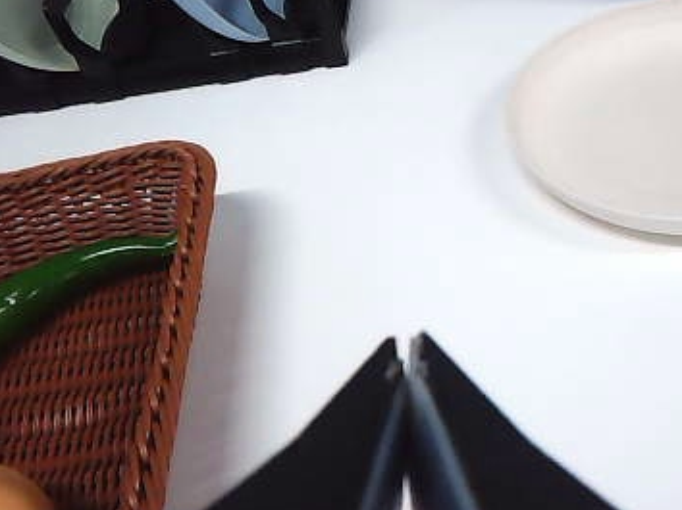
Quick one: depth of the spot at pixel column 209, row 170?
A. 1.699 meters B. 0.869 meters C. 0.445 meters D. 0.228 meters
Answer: C
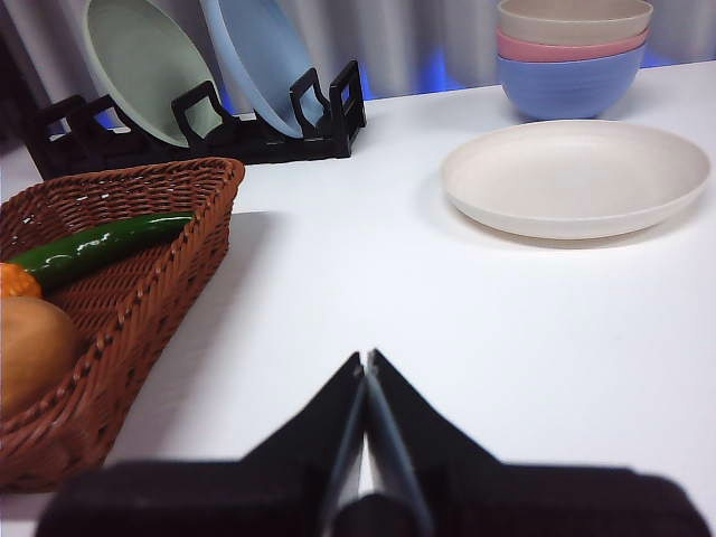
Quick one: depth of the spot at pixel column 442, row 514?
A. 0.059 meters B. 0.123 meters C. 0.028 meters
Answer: A
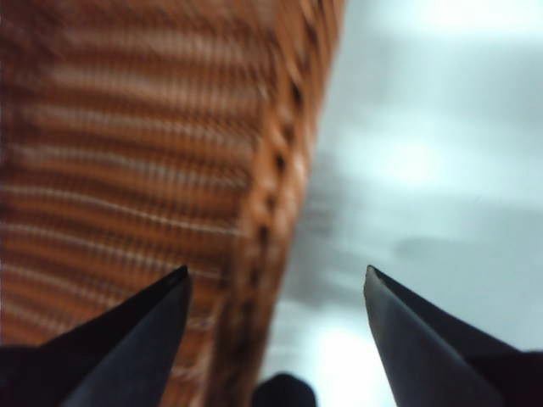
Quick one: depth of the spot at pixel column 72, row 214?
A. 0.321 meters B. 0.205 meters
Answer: B
